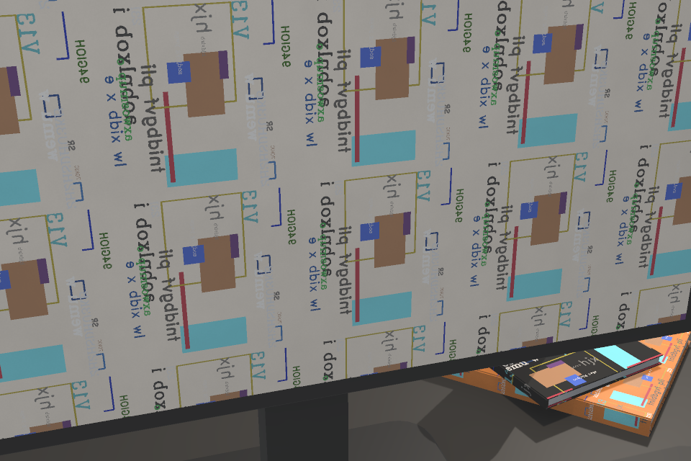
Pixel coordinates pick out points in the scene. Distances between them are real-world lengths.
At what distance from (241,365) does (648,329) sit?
0.938 feet

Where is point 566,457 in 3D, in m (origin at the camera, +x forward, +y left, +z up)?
(0.694, -0.165, -0.169)

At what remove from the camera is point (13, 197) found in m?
0.477

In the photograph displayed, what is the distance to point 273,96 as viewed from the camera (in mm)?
498

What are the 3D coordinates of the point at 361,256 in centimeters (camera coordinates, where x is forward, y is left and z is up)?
(55.2, -1.0, -1.5)

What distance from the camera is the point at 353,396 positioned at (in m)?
0.768

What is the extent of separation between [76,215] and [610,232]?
332 millimetres

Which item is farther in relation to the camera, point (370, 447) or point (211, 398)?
point (370, 447)

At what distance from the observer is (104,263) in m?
0.506

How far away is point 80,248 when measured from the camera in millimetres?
499

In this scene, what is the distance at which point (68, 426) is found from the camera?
539 millimetres

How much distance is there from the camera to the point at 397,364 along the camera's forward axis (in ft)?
1.939

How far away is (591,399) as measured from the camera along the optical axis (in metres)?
0.734

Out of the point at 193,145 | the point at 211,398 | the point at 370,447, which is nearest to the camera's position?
the point at 193,145

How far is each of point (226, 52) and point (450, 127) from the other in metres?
0.138

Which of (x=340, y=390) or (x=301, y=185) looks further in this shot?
(x=340, y=390)

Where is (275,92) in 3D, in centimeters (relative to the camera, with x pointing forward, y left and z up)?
(49.7, 3.8, 7.4)

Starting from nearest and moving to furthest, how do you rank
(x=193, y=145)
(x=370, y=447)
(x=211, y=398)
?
(x=193, y=145) < (x=211, y=398) < (x=370, y=447)

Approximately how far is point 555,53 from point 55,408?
0.353m

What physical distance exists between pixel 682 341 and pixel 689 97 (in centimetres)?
30.8

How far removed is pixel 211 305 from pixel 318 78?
14.4cm

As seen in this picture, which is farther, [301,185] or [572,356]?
[572,356]

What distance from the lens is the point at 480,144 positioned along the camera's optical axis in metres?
0.546
